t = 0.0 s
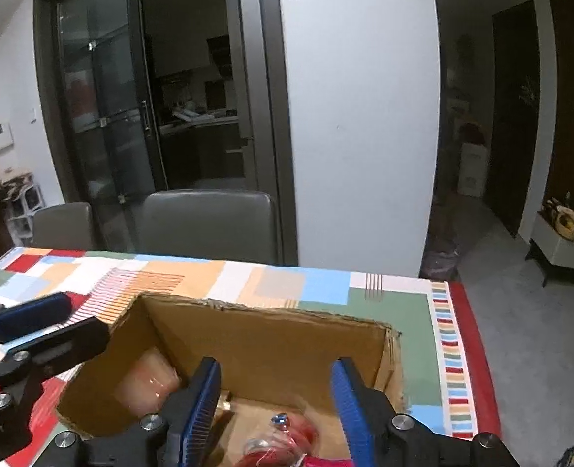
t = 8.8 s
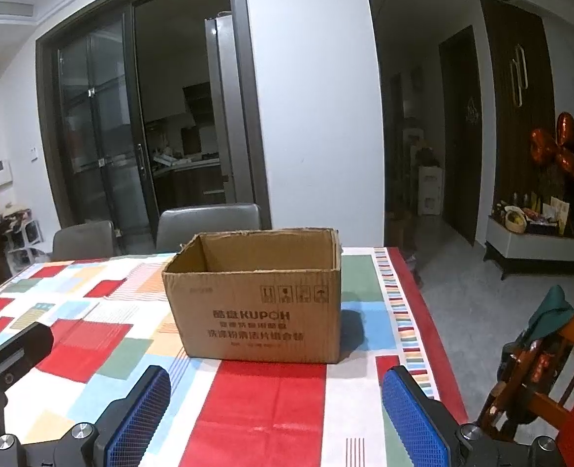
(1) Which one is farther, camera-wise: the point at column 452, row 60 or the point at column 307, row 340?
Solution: point at column 452, row 60
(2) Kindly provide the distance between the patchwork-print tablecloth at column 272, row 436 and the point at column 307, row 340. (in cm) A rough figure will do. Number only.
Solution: 14
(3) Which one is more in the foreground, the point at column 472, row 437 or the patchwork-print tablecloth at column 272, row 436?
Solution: point at column 472, row 437
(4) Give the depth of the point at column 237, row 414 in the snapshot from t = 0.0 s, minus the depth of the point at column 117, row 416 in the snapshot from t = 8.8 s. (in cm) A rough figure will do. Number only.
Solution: 22
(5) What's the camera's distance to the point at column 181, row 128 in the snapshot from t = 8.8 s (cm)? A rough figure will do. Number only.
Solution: 386
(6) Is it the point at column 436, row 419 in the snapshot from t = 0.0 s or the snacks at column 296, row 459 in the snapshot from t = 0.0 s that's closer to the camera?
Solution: snacks at column 296, row 459 in the snapshot from t = 0.0 s
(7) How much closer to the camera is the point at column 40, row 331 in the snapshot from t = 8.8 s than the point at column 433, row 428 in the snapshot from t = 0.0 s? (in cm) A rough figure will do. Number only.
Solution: 15
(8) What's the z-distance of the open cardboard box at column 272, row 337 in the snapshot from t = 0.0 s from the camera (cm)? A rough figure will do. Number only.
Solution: 25
